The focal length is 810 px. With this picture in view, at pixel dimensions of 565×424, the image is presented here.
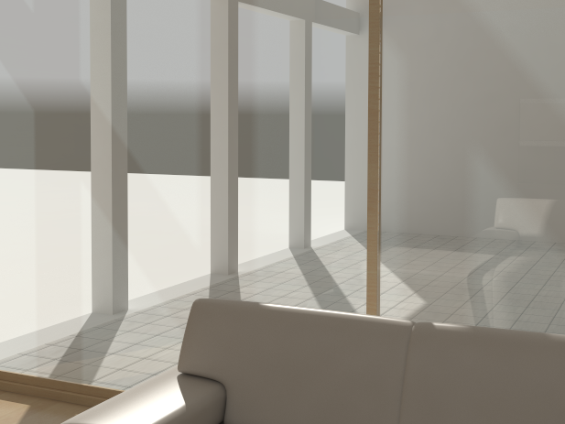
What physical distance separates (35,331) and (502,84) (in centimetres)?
288

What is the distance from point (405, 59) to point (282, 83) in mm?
618

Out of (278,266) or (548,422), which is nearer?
(548,422)

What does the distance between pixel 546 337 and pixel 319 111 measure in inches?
62.2

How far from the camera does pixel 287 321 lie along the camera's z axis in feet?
9.72

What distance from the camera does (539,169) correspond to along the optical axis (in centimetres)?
330

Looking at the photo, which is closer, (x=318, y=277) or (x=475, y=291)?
(x=475, y=291)

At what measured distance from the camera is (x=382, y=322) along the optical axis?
283 centimetres

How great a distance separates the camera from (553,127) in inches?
128

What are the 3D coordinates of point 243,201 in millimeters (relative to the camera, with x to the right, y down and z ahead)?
(-190, -50, 3958)

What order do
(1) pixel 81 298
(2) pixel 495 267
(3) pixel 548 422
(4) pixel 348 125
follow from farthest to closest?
(1) pixel 81 298 → (4) pixel 348 125 → (2) pixel 495 267 → (3) pixel 548 422

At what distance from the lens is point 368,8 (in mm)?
3577

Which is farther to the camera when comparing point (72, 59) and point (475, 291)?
point (72, 59)

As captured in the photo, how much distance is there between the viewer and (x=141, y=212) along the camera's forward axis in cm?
423

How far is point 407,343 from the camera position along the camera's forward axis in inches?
109

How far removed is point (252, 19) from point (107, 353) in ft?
6.31

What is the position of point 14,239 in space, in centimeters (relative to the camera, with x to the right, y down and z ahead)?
(-149, 15, 462)

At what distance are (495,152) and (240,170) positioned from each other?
4.08ft

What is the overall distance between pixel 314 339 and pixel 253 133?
4.34ft

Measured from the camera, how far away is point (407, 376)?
8.92 ft

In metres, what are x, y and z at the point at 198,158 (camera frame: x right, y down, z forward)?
(-0.42, -0.27, 4.04)

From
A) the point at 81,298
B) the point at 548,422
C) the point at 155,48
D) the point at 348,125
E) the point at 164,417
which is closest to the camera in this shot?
the point at 548,422

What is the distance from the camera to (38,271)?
4569 millimetres
